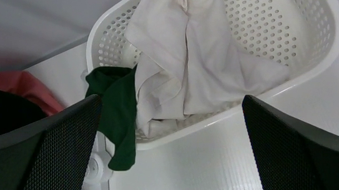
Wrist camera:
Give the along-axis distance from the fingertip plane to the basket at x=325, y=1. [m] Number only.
0.173

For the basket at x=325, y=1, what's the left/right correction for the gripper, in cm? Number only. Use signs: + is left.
-18.4

